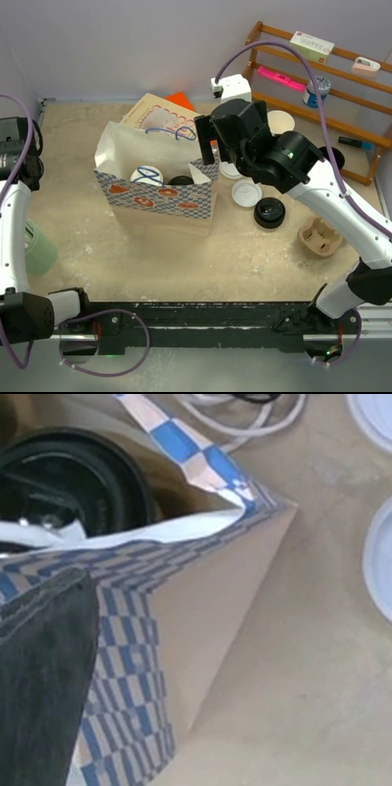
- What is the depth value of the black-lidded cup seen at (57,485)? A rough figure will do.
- 378 mm from the camera.
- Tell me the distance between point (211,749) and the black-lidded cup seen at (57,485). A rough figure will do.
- Estimated: 186 mm.
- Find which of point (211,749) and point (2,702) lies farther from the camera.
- Point (211,749) is farther.
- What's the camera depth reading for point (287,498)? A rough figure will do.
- Roughly 484 mm.
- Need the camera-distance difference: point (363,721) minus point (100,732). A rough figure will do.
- 254 mm more distance.
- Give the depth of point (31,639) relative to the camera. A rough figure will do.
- Depth: 124 mm.
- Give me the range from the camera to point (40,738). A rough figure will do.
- 129 mm or so.
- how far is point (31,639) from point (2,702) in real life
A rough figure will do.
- That's roughly 12 mm.
